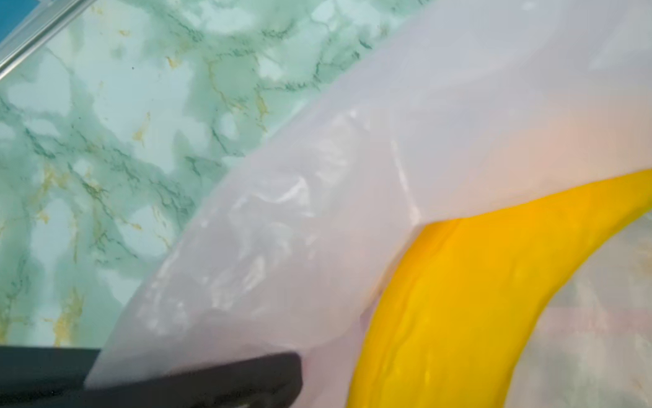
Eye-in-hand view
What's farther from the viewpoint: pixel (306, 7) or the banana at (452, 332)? Pixel (306, 7).
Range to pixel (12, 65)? ~295mm.
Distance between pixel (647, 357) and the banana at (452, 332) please ~152mm.
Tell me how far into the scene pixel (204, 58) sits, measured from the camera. ~252mm.
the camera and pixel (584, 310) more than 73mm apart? Yes.
